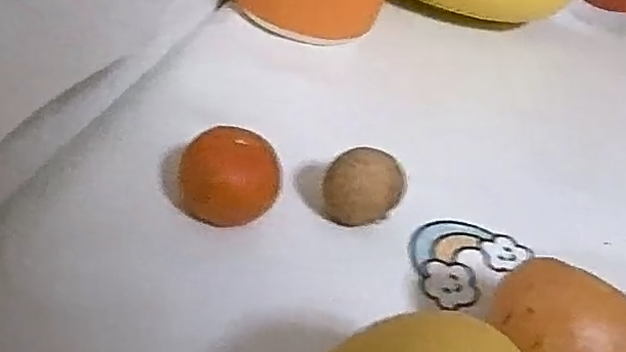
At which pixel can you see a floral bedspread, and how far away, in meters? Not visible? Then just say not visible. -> not visible
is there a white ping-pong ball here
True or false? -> false
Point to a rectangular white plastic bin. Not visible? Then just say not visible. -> not visible
Locate a brown ball and estimate the distance from the camera (meters). Not visible? Then just say not visible. -> (363, 183), 0.243 m
